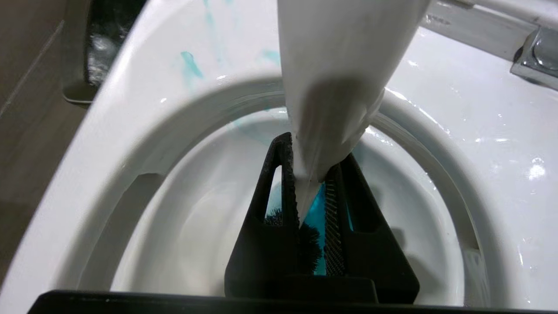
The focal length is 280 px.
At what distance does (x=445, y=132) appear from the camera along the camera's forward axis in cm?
16.7

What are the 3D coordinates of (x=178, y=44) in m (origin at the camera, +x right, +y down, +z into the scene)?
(-0.079, -0.086, 0.214)

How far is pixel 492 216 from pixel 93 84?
0.480m

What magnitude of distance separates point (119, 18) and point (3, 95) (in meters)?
0.216

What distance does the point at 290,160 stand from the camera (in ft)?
0.347

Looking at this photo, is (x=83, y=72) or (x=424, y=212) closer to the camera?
(x=424, y=212)

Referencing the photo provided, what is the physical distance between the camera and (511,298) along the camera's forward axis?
152 millimetres

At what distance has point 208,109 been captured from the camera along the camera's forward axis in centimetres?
22.9

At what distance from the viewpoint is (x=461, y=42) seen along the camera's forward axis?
0.169 m

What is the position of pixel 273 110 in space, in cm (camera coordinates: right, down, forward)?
(-0.6, -4.2, 24.9)

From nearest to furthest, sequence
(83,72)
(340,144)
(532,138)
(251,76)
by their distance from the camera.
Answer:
(340,144) → (532,138) → (251,76) → (83,72)

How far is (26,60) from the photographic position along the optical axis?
43.4cm

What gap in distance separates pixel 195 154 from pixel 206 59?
0.100m

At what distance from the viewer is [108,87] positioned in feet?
0.735

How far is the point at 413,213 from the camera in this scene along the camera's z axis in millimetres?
235

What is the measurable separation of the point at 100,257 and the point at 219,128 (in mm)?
152

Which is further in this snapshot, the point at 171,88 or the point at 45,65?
the point at 45,65
